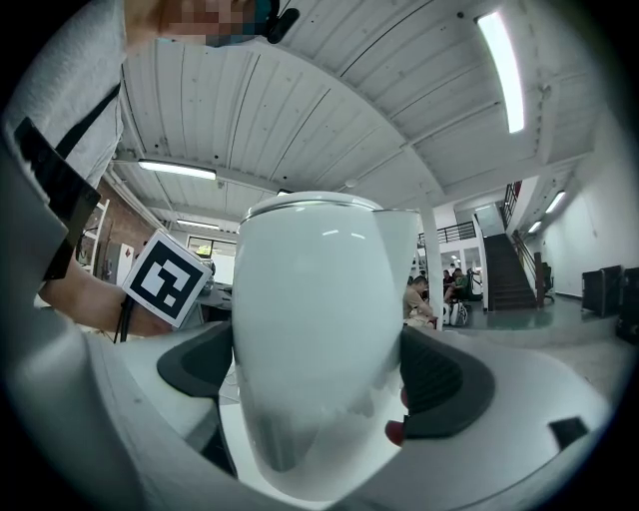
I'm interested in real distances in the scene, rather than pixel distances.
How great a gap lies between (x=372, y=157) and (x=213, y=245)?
5.57 meters

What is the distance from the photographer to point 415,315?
1.62m

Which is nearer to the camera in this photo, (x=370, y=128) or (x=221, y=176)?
(x=370, y=128)

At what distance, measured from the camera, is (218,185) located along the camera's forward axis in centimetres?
232.2

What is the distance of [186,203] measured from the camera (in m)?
2.84

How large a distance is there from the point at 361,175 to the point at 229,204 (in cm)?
284.4

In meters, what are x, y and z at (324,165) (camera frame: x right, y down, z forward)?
(0.123, -1.318, 2.016)

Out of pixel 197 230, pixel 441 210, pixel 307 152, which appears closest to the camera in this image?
pixel 307 152

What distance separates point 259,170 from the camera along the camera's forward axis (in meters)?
2.09

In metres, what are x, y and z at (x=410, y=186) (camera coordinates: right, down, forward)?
(1.675, -1.225, 2.288)

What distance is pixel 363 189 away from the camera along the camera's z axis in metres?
2.54

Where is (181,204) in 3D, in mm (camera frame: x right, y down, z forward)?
(-3318, -1248, 2852)

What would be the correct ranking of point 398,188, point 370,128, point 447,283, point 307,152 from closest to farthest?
1. point 370,128
2. point 307,152
3. point 398,188
4. point 447,283

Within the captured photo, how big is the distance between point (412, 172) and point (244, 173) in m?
2.67

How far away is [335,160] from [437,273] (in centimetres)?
248.7

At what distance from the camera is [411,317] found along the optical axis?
5.390 ft

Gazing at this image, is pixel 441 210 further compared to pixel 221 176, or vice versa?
pixel 441 210

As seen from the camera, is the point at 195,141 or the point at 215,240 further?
the point at 215,240

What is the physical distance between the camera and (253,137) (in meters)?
1.50

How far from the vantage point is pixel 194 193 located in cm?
249.9

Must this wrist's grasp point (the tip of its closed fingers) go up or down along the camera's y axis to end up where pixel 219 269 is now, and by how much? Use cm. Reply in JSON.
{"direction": "down", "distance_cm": 48.9}

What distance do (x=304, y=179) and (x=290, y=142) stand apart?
752 mm

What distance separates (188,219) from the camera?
3.55 metres

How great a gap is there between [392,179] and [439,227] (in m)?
5.29

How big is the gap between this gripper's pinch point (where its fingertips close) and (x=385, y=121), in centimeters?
179.9

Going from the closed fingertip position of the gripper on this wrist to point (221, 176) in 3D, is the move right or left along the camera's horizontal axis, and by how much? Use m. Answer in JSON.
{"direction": "left", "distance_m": 1.436}

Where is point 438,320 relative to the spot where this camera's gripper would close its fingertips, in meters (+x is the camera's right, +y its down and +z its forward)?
(2.095, 1.076, 1.931)
